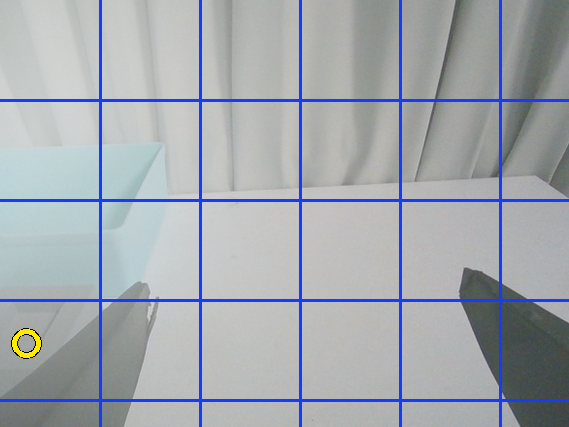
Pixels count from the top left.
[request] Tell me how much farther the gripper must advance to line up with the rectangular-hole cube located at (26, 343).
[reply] 5.5 inches
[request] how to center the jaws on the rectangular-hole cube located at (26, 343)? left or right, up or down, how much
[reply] 8.0 inches left, 7.7 inches down
